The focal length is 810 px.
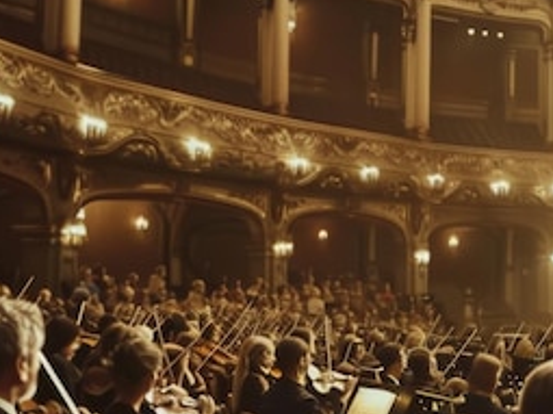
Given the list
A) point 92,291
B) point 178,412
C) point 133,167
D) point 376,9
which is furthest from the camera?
point 376,9

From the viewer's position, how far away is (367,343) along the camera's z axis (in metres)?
14.2

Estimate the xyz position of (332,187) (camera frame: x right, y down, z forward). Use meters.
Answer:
(1.31, -0.45, 18.69)

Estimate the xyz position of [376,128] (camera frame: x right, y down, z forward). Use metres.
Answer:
(2.60, -2.03, 21.05)

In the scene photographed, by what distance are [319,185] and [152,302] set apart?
5.25 m

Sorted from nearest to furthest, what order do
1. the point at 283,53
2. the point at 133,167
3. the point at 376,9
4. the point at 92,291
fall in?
1. the point at 92,291
2. the point at 133,167
3. the point at 283,53
4. the point at 376,9

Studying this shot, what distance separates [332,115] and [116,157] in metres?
7.43

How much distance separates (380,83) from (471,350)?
12.9 m

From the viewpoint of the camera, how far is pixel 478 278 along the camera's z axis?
23088 millimetres

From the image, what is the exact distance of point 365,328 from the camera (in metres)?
15.8

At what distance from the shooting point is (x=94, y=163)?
605 inches

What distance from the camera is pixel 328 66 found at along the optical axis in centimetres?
2228

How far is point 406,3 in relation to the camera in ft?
69.2

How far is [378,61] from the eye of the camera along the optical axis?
2286cm

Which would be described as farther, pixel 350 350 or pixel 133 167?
pixel 133 167

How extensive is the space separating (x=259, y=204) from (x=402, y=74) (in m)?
6.45

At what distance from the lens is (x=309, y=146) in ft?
59.6

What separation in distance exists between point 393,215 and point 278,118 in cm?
408

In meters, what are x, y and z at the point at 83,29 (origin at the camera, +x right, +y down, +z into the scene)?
(-4.02, -3.78, 18.51)

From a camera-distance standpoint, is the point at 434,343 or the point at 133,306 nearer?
the point at 133,306

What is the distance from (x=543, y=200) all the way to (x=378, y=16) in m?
6.93

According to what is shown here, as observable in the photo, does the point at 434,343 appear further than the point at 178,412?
Yes

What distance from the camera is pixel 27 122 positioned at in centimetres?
1383
